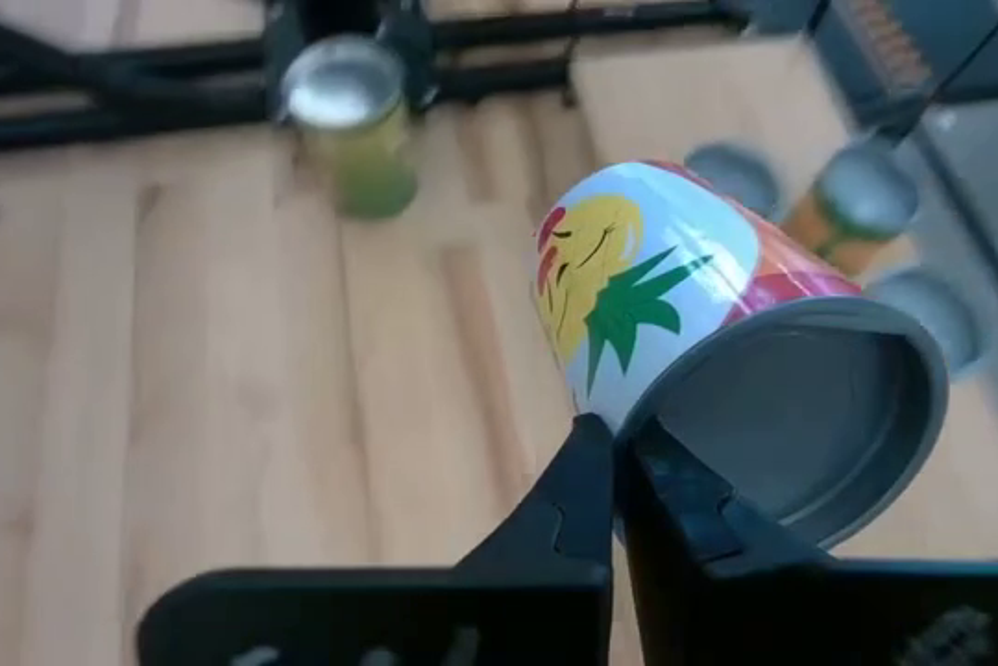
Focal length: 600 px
grip width for the can at pixel [346, 74] (millimeters):
64
the can at pixel [346, 74] span (millimeters):
114
